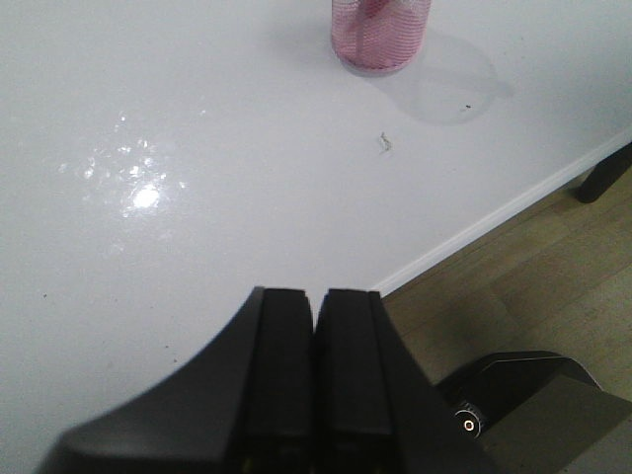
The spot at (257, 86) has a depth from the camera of 41.2 centimeters.
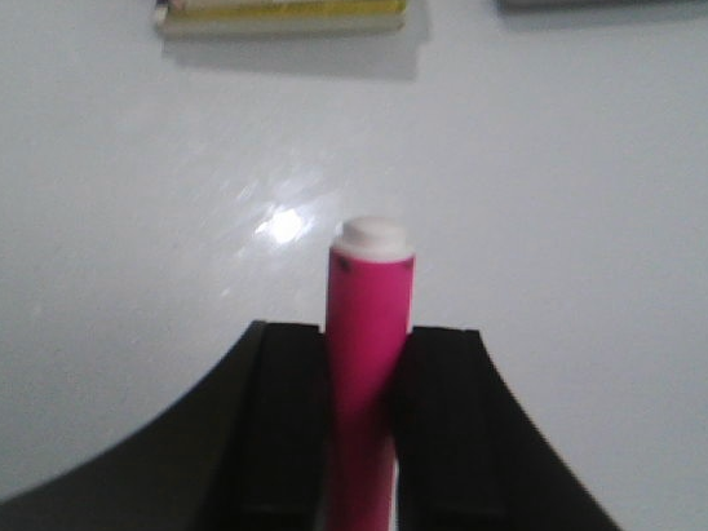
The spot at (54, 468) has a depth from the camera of 30.2 centimeters.
